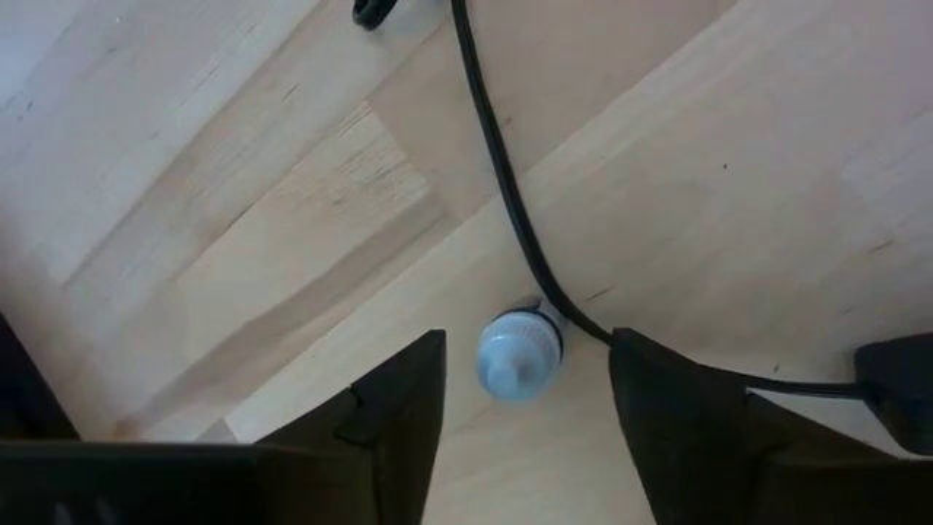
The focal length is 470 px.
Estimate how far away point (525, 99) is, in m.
0.125
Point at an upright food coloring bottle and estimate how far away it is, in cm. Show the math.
Position in the image: (518, 353)
Opposite edges: (509, 309), (529, 399)
Size in pixels = √((529 - 509)² + (399 - 309)²) = 92 px
True size ≈ 2.0 cm
Distance = focal length × true size / size in pixels = 470 × 2.0 / 92 = 10.2 cm
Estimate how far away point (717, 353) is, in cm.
11.8
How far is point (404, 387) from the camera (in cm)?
7.4
